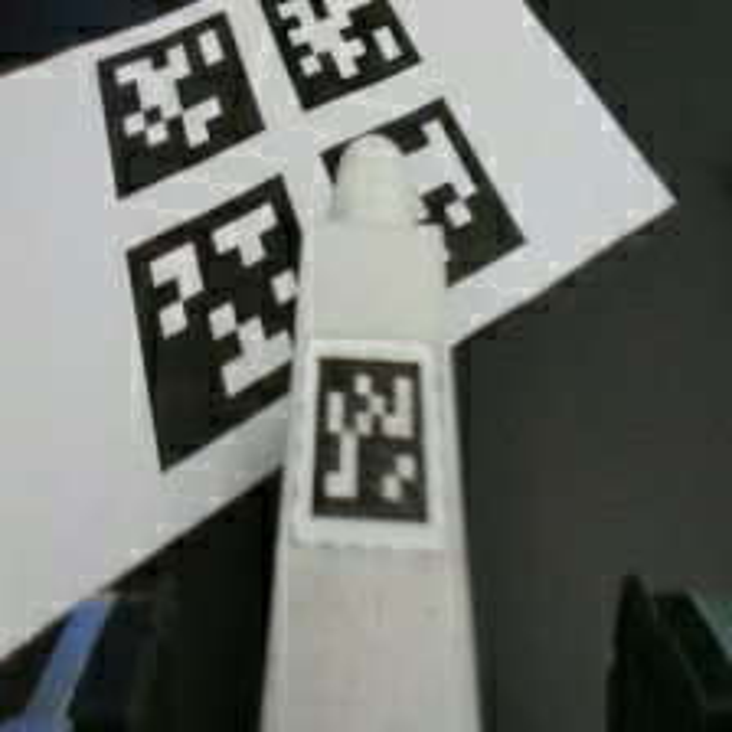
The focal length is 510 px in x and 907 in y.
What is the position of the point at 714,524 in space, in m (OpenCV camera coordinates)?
(0.080, 0.022, 0.120)

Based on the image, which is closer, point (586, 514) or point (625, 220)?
point (586, 514)

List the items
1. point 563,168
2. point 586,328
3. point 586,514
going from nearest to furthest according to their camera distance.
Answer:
point 586,514 < point 586,328 < point 563,168

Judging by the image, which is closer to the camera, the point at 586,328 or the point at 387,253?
the point at 387,253

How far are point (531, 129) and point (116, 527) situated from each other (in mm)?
144

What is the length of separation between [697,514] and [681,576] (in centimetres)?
1.2

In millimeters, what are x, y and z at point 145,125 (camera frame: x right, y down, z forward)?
(-76, -44, 174)

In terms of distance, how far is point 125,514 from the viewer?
0.386 feet

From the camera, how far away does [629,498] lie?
0.12 m

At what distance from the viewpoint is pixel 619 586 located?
114 millimetres

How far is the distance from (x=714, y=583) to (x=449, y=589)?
7.3 cm

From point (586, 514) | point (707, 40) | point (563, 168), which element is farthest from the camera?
point (707, 40)

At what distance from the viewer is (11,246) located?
0.493ft

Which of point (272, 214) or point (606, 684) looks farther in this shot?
point (272, 214)

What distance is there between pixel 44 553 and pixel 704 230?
7.36 inches

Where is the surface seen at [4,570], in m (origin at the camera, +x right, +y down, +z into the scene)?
(-0.079, 0.026, 0.112)

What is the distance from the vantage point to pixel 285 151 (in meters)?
0.17

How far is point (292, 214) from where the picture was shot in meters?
0.16

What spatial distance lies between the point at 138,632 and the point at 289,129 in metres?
0.12

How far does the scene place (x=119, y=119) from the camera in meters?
0.17

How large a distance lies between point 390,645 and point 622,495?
7.4 cm

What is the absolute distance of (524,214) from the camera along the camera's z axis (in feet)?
0.53

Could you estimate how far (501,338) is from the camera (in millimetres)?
141
